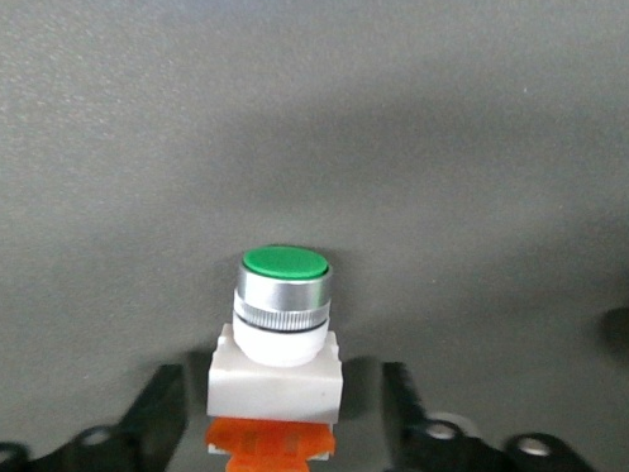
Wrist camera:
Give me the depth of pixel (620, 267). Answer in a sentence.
In camera coordinates, pixel (620, 267) has a depth of 6.4 inches.
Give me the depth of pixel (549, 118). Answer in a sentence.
In camera coordinates, pixel (549, 118) has a depth of 5.9 inches.
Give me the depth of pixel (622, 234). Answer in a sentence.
In camera coordinates, pixel (622, 234) has a depth of 6.3 inches.
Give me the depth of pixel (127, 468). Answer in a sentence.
In camera coordinates, pixel (127, 468) has a depth of 3.8 inches.
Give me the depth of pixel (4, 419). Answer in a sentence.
In camera coordinates, pixel (4, 419) has a depth of 6.6 inches.
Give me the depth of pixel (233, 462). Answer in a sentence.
In camera coordinates, pixel (233, 462) has a depth of 5.5 inches.
